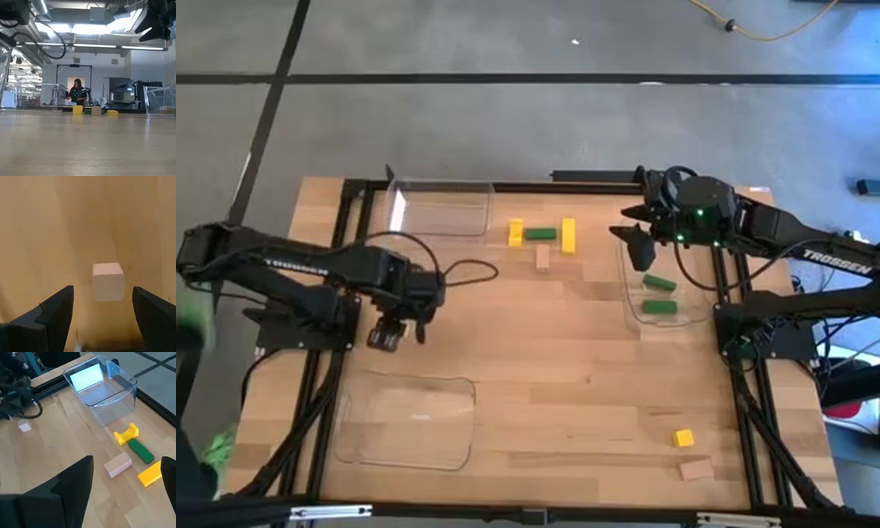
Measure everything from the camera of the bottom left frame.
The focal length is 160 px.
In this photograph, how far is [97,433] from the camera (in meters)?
0.467

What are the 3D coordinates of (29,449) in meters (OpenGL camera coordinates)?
(-0.172, -0.029, -0.508)

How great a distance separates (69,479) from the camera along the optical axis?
0.247 ft

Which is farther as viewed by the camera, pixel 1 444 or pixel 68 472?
pixel 1 444

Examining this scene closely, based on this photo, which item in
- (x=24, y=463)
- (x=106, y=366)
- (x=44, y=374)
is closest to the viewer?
(x=24, y=463)

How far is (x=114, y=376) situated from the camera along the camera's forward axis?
1.848 feet

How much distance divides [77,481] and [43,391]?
2.092 ft

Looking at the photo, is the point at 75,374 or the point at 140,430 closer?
the point at 140,430

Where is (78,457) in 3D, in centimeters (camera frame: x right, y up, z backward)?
(-2.2, -4.7, -43.5)

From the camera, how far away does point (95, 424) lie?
1.616 ft

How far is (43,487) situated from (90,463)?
0.038 meters

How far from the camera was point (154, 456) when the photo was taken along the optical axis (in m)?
0.355

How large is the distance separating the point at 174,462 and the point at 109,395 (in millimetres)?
497

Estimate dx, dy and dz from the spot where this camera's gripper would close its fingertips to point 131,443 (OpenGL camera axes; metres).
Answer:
(0.086, 0.008, -0.288)

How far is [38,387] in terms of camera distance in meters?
0.677

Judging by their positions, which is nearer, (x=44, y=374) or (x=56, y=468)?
(x=56, y=468)

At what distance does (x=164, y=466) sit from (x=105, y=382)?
560 mm

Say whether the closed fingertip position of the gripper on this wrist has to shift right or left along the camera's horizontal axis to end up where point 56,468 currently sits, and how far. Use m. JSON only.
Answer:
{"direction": "left", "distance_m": 0.107}

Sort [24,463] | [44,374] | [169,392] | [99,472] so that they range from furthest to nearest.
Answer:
1. [169,392]
2. [44,374]
3. [24,463]
4. [99,472]

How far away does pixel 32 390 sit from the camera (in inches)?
26.23

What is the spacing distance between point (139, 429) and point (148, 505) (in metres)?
0.209

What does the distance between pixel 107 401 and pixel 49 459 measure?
0.227m

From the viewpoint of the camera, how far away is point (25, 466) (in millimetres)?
472

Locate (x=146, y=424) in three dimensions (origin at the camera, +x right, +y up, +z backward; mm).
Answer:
(167, 44, -432)

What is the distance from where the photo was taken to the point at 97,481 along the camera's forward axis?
375mm

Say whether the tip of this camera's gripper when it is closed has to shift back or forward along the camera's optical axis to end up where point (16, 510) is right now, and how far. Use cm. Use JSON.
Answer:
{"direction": "back", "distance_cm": 6.7}

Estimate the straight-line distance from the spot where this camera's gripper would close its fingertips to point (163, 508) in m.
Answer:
0.251
